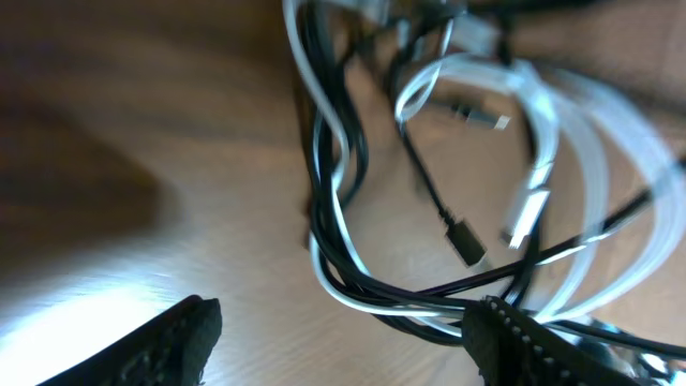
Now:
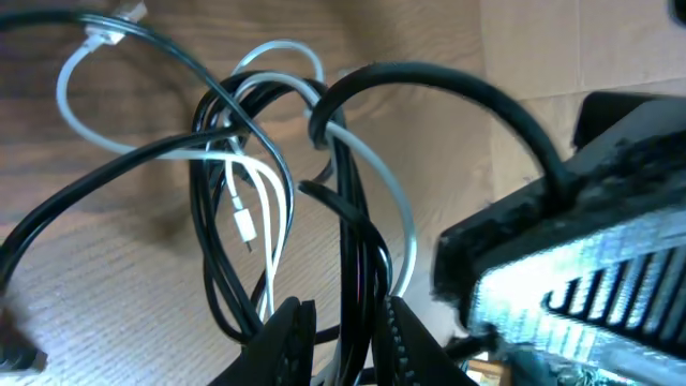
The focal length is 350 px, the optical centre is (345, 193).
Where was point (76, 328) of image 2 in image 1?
[265, 268]
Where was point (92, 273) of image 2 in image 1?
[291, 216]
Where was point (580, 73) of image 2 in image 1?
out of view
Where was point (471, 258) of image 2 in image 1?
on the gripper
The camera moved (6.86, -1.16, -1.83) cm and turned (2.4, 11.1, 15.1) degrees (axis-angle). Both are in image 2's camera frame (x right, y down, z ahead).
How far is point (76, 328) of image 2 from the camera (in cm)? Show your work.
In image 1: (265, 268)
Lens distortion: small
Corrected for the turn = (265, 268) rotated by (-2.4, -11.1, -15.1) degrees = (216, 317)
Shift in x = 216 − 76 = 140 px
Pixels from centre = 216 − 345 = -129 px
Depth = (focal length × move right − pixels from centre × move ahead) / shift = (350 × 6.86 − (-129) × (-1.83)) / 140 = (2401 − 236.07) / 140 = 2164.93 / 140 = 15.5 cm
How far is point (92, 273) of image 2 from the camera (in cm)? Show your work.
In image 1: (291, 216)
Lens distortion: small
Corrected for the turn = (291, 216) rotated by (-2.4, -11.1, -15.1) degrees = (229, 255)
Shift in x = 229 − 92 = 137 px
Pixels from centre = 229 − 345 = -116 px
Depth = (focal length × move right − pixels from centre × move ahead) / shift = (350 × 6.86 − (-116) × (-1.83)) / 137 = (2401 − 212.28) / 137 = 2188.72 / 137 = 16.0 cm
